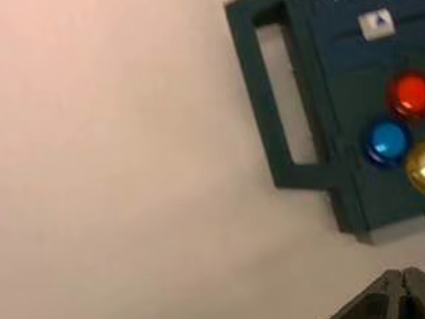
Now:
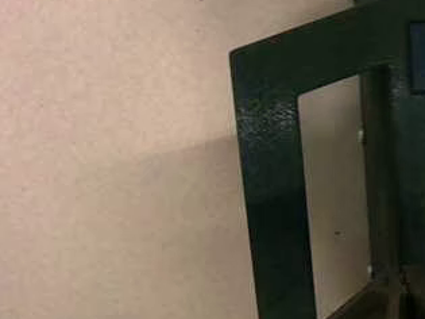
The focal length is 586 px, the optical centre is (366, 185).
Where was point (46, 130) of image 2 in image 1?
[136, 102]
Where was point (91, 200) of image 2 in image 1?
[162, 134]
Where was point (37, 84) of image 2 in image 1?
[129, 80]
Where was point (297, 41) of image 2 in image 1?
out of view
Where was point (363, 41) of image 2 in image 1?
out of view
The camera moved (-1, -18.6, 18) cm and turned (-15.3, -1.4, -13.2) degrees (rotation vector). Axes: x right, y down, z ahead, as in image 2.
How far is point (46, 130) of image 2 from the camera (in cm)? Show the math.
Match in image 1: (136, 102)
Lens distortion: small
With the camera's turn undone = (136, 102) rotated by (15.3, 1.4, 13.2) degrees = (178, -120)
Disparity in y = -120 - 130 = -250 px
Pixels from centre = -120 - 185 = -305 px
Depth = (focal length * move down - pixels from centre * move ahead) / disparity = (586 * (-18.6) - (-305) * 18) / (-250) = (-10899.6 - (-5490)) / (-250) = -5409.6 / (-250) = 21.6 cm
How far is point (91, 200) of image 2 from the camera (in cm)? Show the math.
Match in image 1: (162, 134)
Lens distortion: small
With the camera's turn undone = (162, 134) rotated by (15.3, 1.4, 13.2) degrees = (201, -77)
Disparity in y = -77 - 200 = -277 px
Pixels from centre = -77 - 185 = -262 px
Depth = (focal length * move down - pixels from centre * move ahead) / disparity = (586 * (-18.6) - (-262) * 18) / (-277) = (-10899.6 - (-4716)) / (-277) = -6183.6 / (-277) = 22.3 cm
